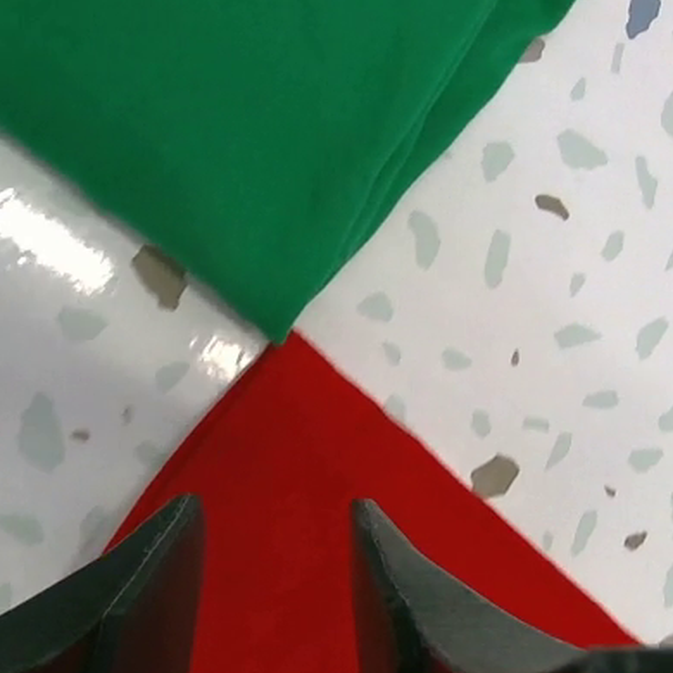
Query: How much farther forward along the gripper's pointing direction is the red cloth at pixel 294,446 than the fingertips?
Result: 4.9 centimeters
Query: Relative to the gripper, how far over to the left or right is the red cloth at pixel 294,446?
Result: Right by 0.3 centimeters
